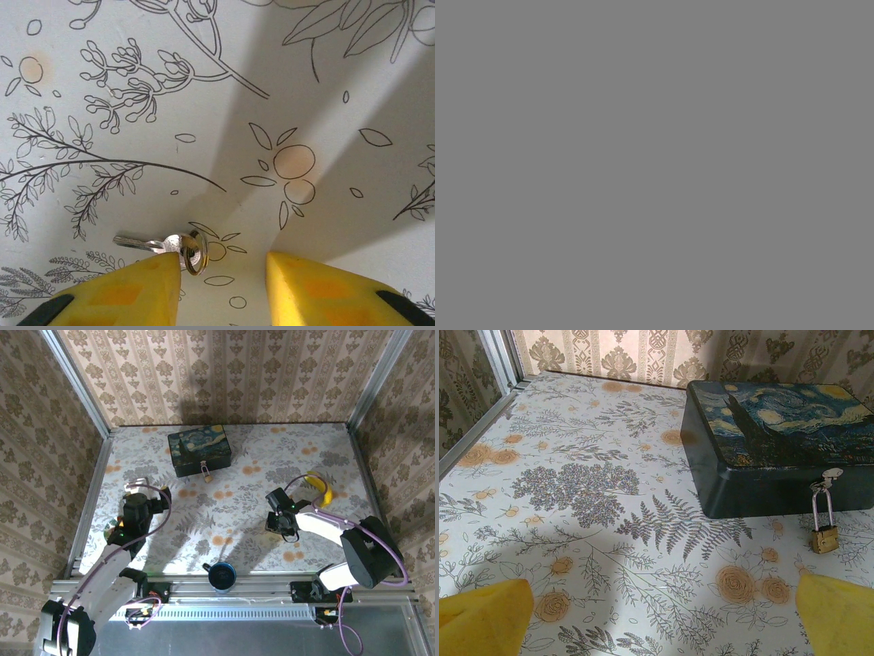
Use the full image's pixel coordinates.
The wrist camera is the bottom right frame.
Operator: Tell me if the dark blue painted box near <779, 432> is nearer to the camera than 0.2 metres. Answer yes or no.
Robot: no
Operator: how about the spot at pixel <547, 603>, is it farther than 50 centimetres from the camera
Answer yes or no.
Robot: no
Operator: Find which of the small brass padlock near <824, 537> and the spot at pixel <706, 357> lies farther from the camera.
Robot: the spot at pixel <706, 357>
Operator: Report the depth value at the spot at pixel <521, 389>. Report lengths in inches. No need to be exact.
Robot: around 20 inches
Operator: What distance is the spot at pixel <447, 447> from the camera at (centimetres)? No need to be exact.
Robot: around 42 centimetres
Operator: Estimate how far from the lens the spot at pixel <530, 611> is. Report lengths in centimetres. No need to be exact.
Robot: around 10 centimetres
